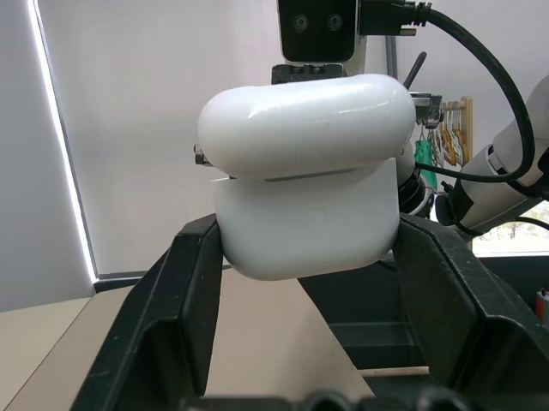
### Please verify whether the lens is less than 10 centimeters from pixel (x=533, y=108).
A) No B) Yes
A

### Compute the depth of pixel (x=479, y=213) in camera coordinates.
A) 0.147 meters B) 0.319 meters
B

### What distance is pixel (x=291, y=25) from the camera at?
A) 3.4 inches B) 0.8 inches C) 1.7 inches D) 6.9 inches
D

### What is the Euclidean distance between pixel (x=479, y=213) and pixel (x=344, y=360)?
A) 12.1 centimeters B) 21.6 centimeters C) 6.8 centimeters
B

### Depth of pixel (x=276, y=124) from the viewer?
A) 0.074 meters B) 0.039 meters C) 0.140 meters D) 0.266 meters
A

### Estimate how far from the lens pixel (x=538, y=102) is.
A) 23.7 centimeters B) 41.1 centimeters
A

